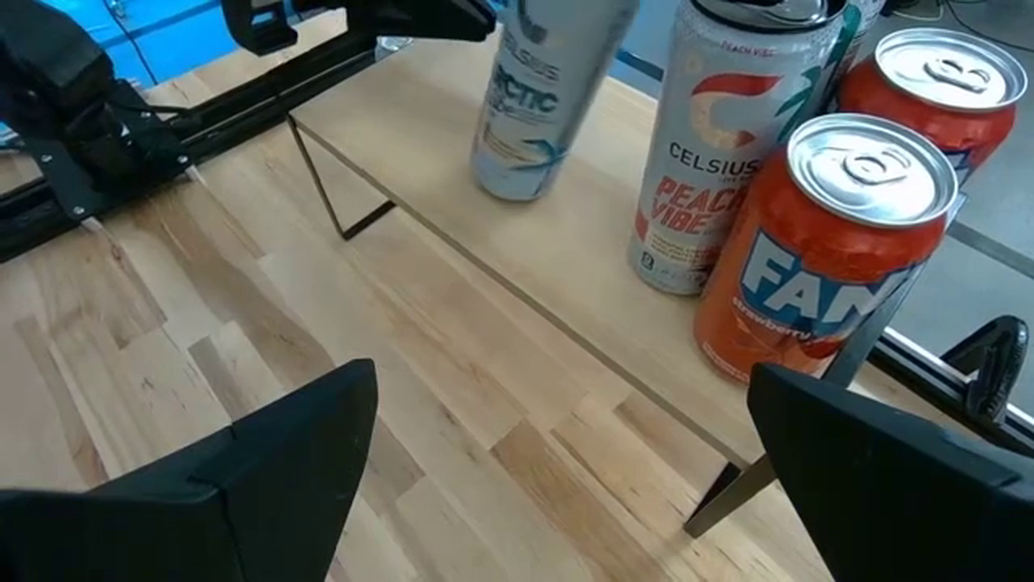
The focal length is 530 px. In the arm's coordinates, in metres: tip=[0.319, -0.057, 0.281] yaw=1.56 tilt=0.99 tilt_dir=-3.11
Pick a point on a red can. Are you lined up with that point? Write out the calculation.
Red can: at (939, 81)
Where the gripper would land if lowered straight down: (572, 577)
Offset right in the image ≈ 0.147 m
Offset up in the image ≈ 0.135 m
Image right, in the arm's axes = (cos(yaw), sin(yaw)) = (cos(1.56), sin(1.56)) = (0.011, 1.000)
Image up, in the arm's axes = (-sin(yaw), cos(yaw)) = (-1.000, 0.011)
Move = offset right × image right + offset up × image up = 0.147 × (0.011, 1.000) + 0.135 × (-1.000, 0.011) = (-0.133, 0.148) m
Goal = tip + move = (0.319, -0.057) + (-0.133, 0.148) = (0.186, 0.091) m
Length of the move = √((-0.133)² + 0.148²) = 0.199 m
Lined up (within 0.02 m)? 0.199 ≥ 0.02, so no
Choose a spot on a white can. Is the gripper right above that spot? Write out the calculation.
White can: at (748, 54)
Where the gripper would land if lowered straight down: (572, 577)
Offset right in the image ≈ 0.065 m
Offset up in the image ≈ 0.123 m
Image right, in the arm's axes = (cos(yaw), sin(yaw)) = (cos(1.56), sin(1.56)) = (0.011, 1.000)
Image up, in the arm's axes = (-sin(yaw), cos(yaw)) = (-1.000, 0.011)
Move = offset right × image right + offset up × image up = 0.065 × (0.011, 1.000) + 0.123 × (-1.000, 0.011) = (-0.122, 0.066) m
Goal = tip + move = (0.319, -0.057) + (-0.122, 0.066) = (0.197, 0.009) m
Length of the move = √((-0.122)² + 0.066²) = 0.139 m
Lined up (within 0.02 m)? 0.139 ≥ 0.02, so no
